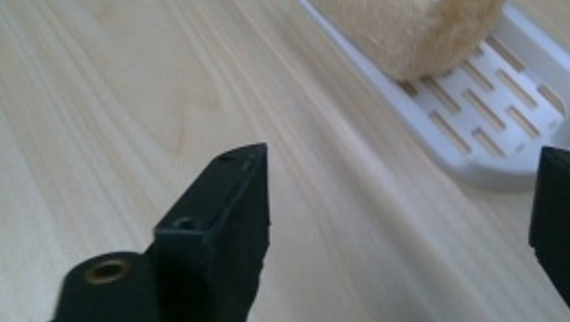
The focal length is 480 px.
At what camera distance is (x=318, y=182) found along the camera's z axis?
0.583 feet

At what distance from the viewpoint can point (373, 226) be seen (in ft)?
0.552

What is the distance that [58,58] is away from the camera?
8.52 inches

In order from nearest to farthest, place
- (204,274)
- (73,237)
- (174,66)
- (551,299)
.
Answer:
1. (204,274)
2. (551,299)
3. (73,237)
4. (174,66)

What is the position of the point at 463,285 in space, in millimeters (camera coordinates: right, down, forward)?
(60, 42, 156)

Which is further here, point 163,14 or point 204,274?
point 163,14

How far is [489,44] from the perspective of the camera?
19.4cm

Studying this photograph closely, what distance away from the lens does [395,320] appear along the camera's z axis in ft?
0.504

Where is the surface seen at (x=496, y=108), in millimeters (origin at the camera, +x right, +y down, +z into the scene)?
(85, -21, 180)

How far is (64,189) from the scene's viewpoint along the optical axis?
0.188 meters

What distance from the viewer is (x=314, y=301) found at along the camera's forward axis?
0.524 ft

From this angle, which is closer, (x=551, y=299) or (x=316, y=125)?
(x=551, y=299)

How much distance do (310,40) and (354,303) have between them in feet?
0.367

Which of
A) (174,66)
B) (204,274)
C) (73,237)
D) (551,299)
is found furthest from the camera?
(174,66)

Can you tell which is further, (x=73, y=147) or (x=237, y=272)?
(x=73, y=147)

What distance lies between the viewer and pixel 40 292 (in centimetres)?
17.2

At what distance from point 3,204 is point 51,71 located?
0.194 feet

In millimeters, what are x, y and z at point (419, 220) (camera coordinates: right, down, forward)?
(49, 21, 167)

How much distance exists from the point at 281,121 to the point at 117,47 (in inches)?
3.23

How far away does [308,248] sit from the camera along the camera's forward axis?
16.8 centimetres

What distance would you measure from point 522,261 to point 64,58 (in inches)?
7.91
